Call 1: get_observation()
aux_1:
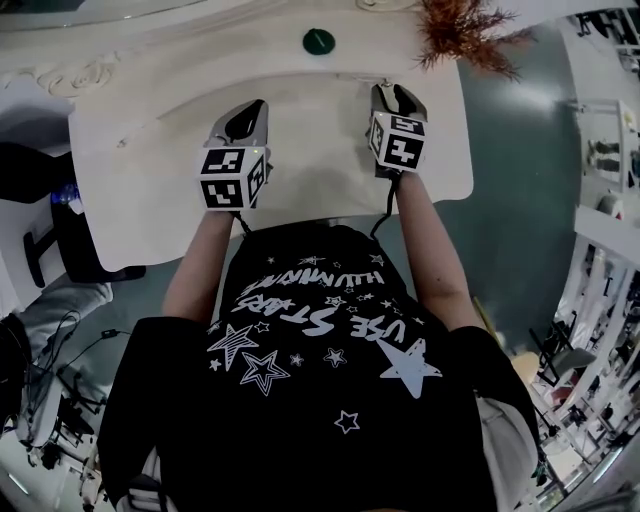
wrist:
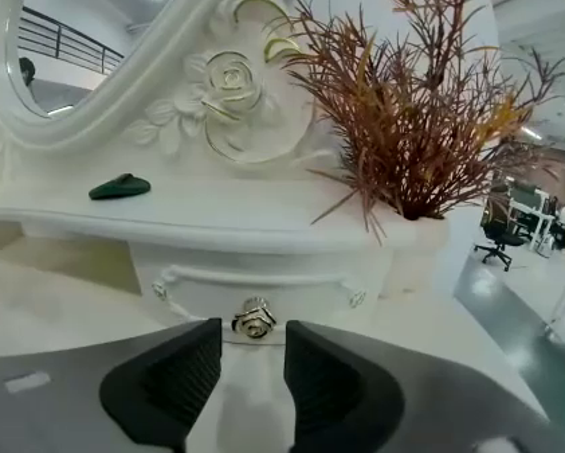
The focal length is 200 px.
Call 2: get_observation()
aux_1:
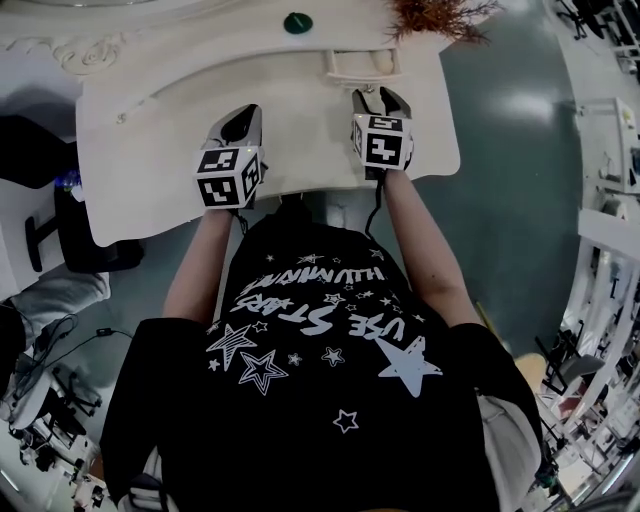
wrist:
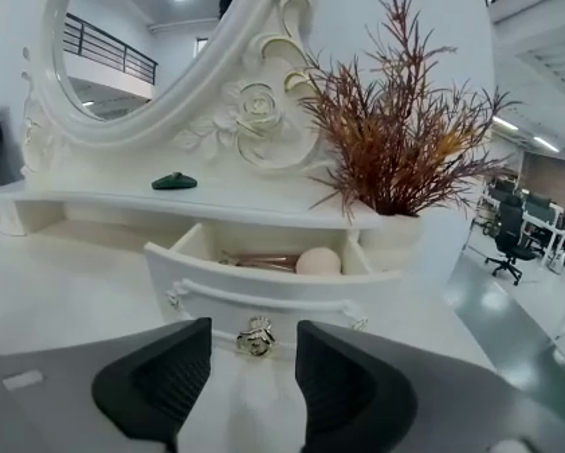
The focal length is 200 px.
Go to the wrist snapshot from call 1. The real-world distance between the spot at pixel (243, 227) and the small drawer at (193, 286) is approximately 5.4 centimeters.
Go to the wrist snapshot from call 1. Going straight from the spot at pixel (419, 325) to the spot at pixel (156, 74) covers 34.6 centimeters.
